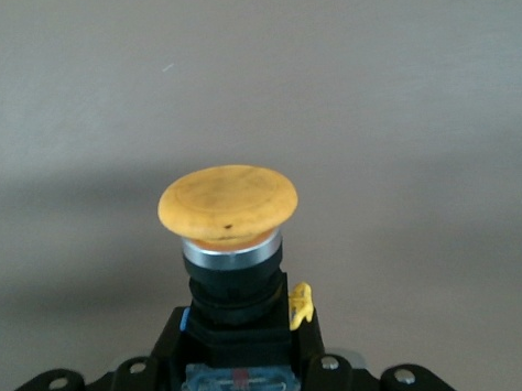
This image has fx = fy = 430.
Question: Set the gripper width for the button near column 231, row 238: how wide is it? Spell it out.
Answer: four centimetres

Question: Depth of the button near column 231, row 238 from the viewer? Spell it out.
Answer: twelve centimetres

